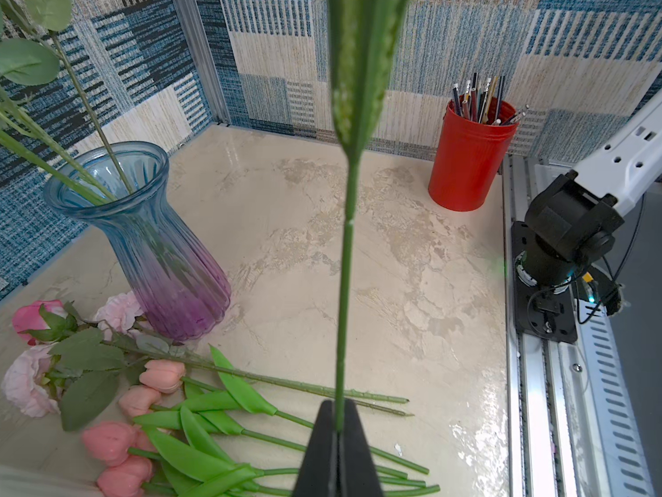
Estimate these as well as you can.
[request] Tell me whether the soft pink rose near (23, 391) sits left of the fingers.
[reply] Yes
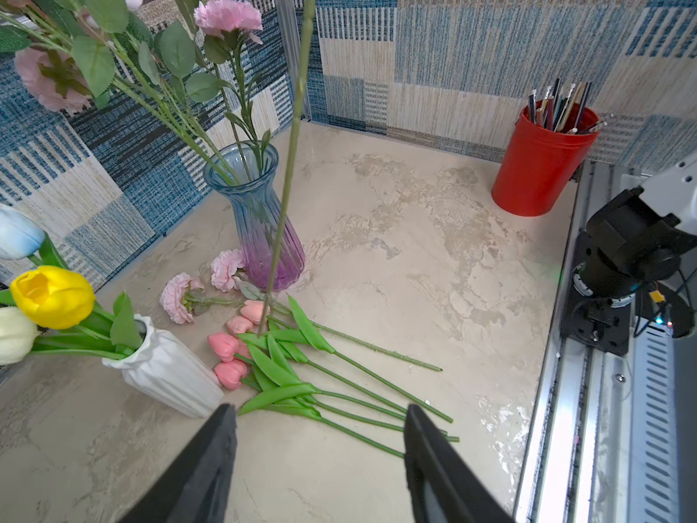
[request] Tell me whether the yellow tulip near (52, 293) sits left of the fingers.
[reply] Yes
